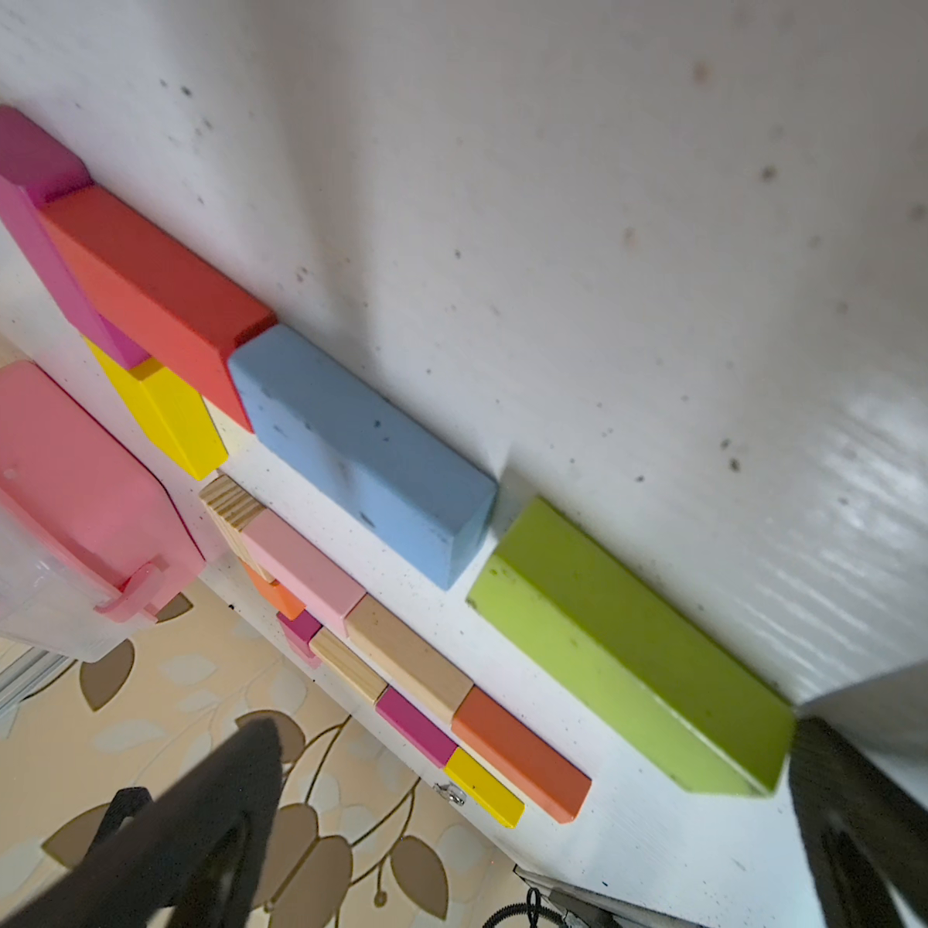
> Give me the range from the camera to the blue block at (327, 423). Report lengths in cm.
~10.2 centimeters
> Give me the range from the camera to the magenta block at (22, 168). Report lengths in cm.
~11.3 centimeters
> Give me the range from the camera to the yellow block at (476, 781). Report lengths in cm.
~33.9 centimeters
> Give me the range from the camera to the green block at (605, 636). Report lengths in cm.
~8.9 centimeters
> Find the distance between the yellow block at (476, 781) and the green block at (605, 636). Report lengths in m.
~0.307 meters
